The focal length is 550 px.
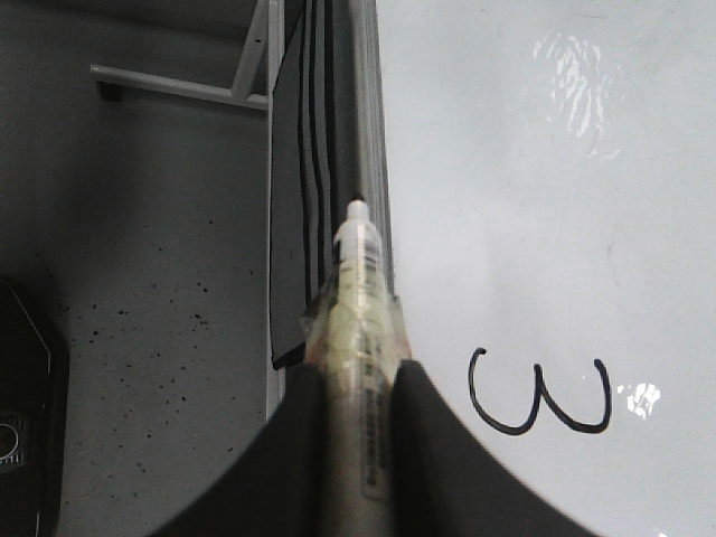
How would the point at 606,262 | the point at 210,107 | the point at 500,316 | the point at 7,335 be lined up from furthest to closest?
the point at 210,107, the point at 7,335, the point at 500,316, the point at 606,262

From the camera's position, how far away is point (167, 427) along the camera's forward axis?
0.997 meters

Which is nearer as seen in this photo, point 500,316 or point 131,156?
point 500,316

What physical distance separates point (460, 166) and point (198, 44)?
112.4 cm

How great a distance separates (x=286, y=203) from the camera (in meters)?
0.633

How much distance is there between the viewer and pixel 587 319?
0.252 metres

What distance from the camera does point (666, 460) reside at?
0.224 m

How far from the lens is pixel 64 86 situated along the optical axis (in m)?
1.130

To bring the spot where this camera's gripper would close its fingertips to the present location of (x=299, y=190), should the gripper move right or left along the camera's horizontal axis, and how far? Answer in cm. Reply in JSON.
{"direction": "left", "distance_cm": 6.8}

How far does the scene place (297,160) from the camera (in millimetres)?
607

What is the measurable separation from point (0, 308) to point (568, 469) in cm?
90.2

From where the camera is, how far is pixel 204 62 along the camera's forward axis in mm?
1242

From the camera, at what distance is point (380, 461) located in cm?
9.5

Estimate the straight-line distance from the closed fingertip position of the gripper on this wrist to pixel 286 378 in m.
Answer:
0.538

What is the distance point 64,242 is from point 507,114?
98.2 centimetres

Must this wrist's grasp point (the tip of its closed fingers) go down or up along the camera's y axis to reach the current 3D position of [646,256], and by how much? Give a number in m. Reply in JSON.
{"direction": "up", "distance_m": 0.032}

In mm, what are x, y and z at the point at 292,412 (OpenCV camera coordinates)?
(-12, 26, 92)

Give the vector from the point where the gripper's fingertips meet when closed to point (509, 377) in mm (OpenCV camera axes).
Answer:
(70, 26, 147)

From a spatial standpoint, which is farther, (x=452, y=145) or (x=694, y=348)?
(x=452, y=145)

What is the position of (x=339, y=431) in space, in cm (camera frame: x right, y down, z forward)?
(-0.4, 3.2, 10.0)

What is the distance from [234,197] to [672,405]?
1.051m

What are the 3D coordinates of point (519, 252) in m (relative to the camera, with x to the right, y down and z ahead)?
(0.079, -0.002, 0.275)

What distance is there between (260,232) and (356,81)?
2.798 ft

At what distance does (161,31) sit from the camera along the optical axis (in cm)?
123.3

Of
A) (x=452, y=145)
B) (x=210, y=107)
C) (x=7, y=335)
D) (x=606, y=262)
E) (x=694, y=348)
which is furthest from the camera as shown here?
(x=210, y=107)

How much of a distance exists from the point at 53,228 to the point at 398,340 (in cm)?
108.8

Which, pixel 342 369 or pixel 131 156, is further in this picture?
pixel 131 156
